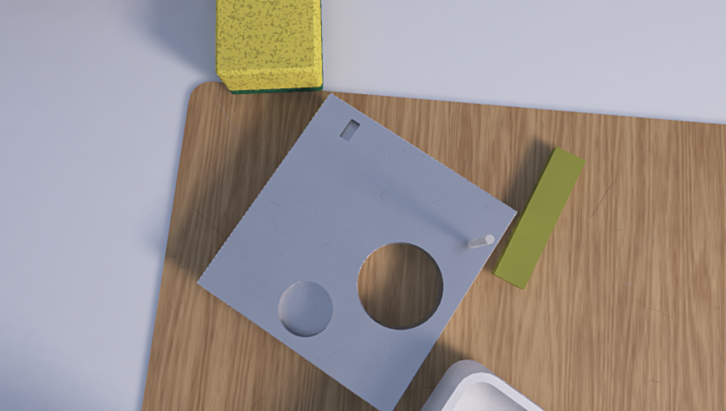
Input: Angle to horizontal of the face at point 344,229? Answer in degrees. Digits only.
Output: 0
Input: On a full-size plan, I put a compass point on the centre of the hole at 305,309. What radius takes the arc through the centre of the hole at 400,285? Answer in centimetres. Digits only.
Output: 5.5
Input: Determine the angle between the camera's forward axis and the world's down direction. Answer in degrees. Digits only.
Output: 8
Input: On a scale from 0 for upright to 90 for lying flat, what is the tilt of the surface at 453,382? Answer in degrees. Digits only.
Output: 0
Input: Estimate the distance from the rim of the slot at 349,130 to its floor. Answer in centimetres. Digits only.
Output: 0.6
